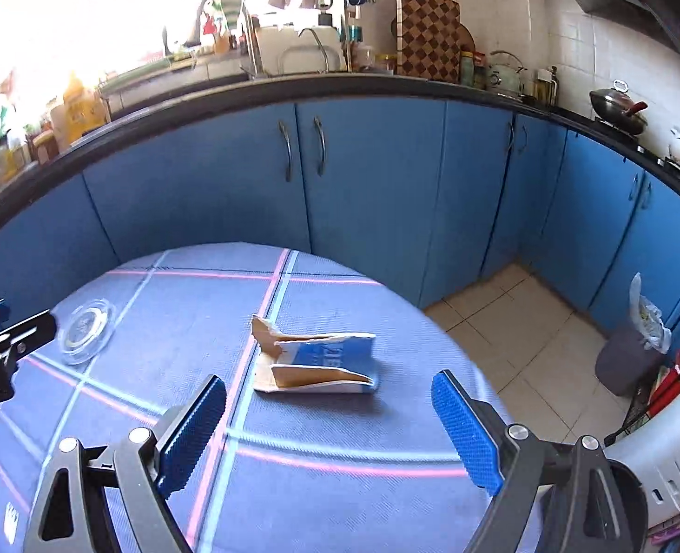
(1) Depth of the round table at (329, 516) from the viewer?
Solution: 11.3 centimeters
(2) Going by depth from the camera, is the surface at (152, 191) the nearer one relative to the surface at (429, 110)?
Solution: Yep
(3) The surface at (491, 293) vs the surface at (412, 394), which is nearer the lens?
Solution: The surface at (412, 394)
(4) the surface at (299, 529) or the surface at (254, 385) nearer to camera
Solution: The surface at (299, 529)
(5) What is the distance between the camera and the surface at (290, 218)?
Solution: 54.1 centimeters
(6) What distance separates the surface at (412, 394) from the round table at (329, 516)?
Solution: 9.4 centimeters
